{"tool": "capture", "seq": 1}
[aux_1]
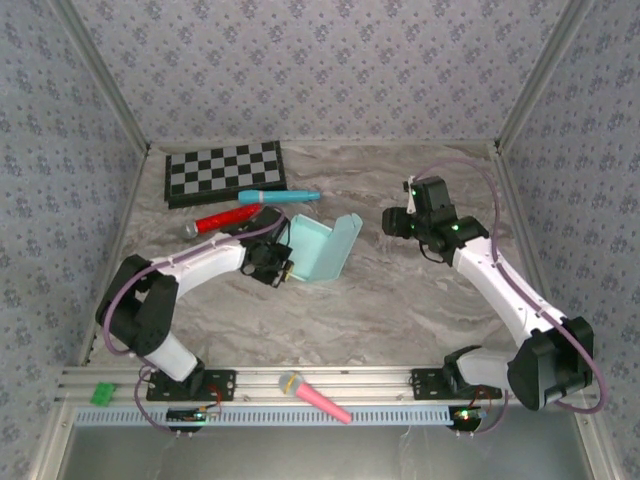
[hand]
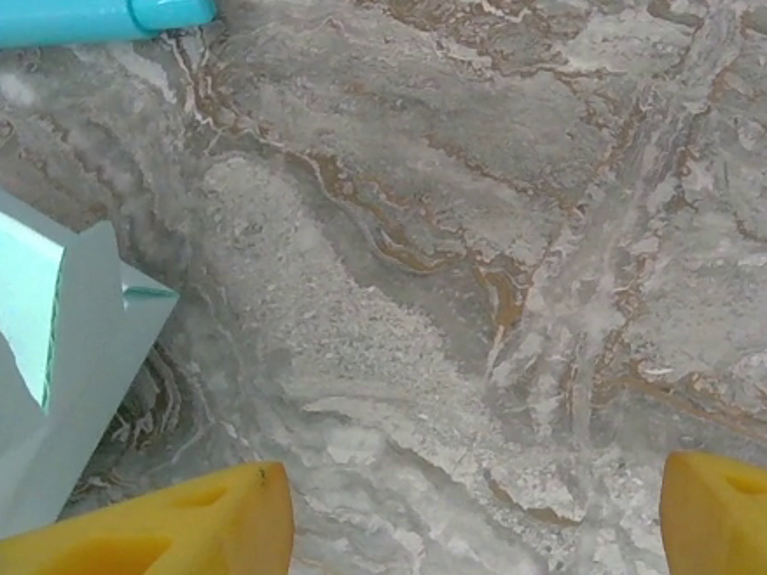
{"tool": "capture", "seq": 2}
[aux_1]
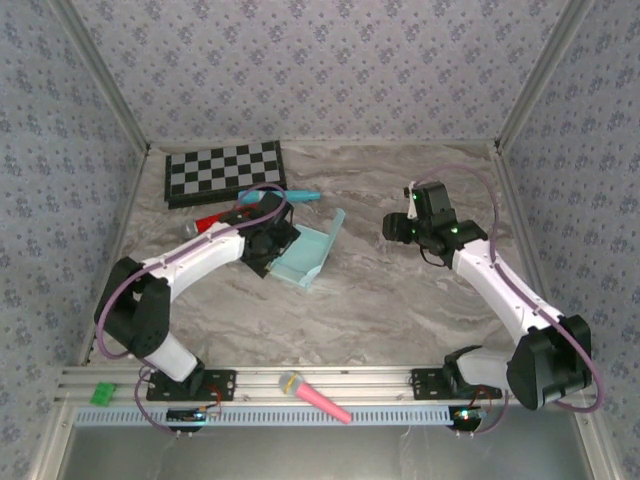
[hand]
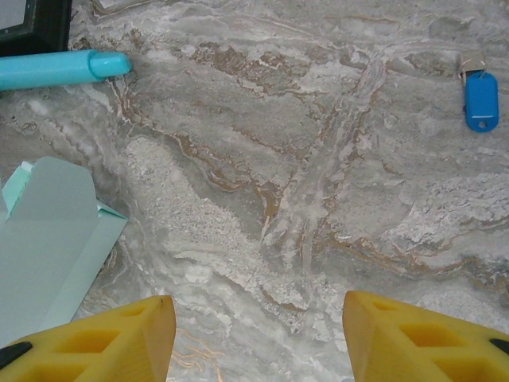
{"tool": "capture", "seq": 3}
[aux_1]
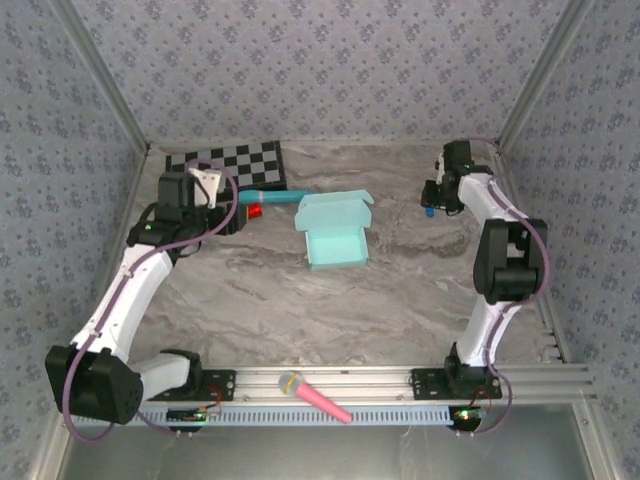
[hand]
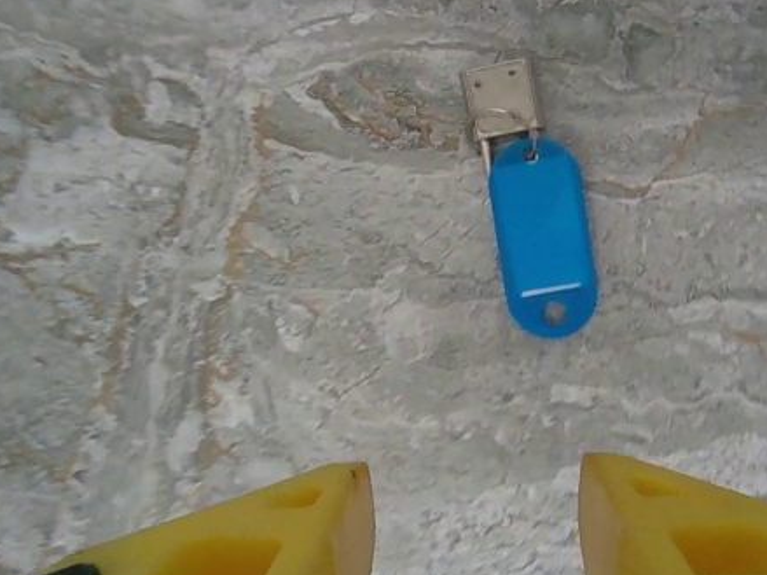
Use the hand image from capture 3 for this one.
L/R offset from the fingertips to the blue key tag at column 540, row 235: Right 16 millimeters
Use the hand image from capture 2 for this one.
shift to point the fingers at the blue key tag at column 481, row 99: Right 175 millimeters, then up 34 millimeters
